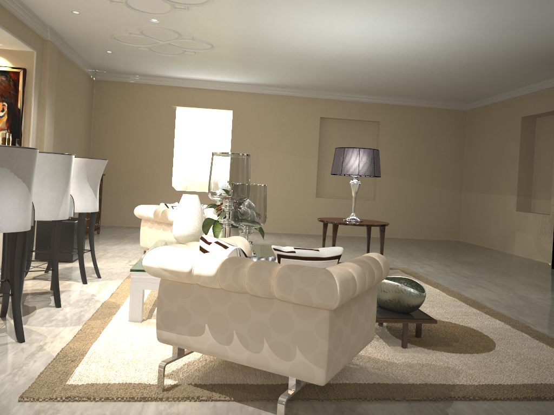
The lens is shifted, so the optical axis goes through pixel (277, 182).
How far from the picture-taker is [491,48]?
16.6 ft

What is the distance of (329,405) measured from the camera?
6.00 ft

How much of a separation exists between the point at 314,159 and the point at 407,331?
555 centimetres

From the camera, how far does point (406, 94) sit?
774cm

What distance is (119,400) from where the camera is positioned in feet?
5.78

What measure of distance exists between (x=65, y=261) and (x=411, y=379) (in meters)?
3.40

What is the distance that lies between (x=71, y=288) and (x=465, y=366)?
2614 millimetres

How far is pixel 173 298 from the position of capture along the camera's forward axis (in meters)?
1.91

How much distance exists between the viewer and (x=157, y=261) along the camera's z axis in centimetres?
189

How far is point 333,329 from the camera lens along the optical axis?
1645mm

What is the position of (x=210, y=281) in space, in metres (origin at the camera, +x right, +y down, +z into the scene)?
(-0.25, 0.37, 1.78)

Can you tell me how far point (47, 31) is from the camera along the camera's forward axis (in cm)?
523

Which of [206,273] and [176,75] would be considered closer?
[206,273]

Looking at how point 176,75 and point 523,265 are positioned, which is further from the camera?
point 176,75

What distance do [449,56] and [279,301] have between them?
4589 mm

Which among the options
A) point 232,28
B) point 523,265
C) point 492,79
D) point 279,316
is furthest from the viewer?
point 492,79

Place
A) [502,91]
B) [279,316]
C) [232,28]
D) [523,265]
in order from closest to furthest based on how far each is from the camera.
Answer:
1. [279,316]
2. [232,28]
3. [523,265]
4. [502,91]

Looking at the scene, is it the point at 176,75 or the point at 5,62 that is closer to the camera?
the point at 5,62

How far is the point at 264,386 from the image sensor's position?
194 cm

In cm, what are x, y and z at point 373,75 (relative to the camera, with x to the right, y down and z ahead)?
(133, -146, 659)

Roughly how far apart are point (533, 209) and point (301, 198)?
341 centimetres

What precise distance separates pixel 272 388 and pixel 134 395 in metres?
0.53

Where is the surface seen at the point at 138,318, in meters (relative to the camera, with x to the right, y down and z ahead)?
(-0.77, 0.76, 2.66)
